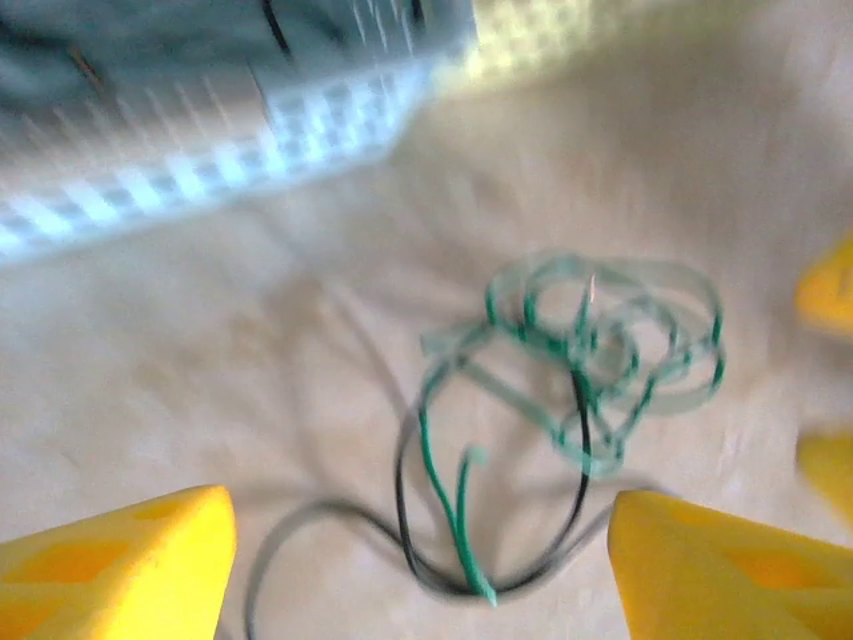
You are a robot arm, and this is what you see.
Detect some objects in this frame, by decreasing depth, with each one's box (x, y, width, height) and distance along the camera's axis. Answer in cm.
1. green plastic strap: [419, 253, 306, 351]; 23.4 cm
2. black cable: [244, 371, 365, 269]; 21.6 cm
3. light blue plastic basket: [0, 0, 473, 265]; 12.2 cm

